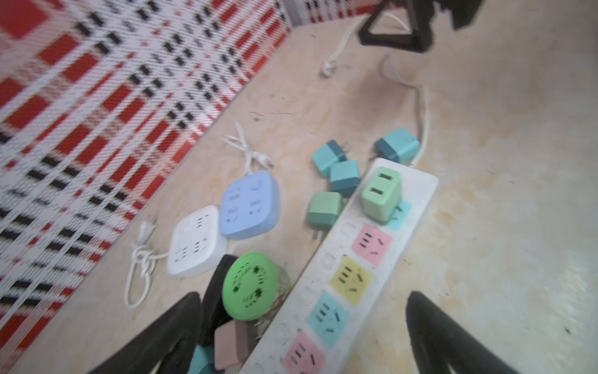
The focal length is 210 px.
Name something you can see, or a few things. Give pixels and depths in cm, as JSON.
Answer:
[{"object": "light green plug", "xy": [380, 194], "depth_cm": 20.3}, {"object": "white power strip", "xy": [417, 191], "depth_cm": 23.7}]

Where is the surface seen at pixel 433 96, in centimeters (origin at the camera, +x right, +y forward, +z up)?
(20.4, 33.0, 12.9)

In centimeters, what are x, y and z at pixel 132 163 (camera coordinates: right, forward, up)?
(-42.6, 52.0, 4.8)

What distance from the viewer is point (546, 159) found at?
0.750 ft

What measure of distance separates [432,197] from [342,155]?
5.08 inches

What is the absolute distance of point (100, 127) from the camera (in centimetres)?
45.8

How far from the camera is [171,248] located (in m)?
0.35

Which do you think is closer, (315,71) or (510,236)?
(510,236)

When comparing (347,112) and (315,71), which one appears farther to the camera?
(315,71)

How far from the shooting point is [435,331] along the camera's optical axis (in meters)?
0.07

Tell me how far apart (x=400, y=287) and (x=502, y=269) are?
9.3 cm

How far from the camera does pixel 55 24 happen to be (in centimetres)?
37.6

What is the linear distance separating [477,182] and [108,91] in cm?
68.4

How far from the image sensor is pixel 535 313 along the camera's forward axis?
0.18 meters

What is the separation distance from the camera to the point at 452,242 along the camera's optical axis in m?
0.23

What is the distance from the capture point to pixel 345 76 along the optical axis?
0.45m

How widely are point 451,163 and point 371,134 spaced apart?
119 mm

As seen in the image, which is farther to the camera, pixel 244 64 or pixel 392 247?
pixel 244 64
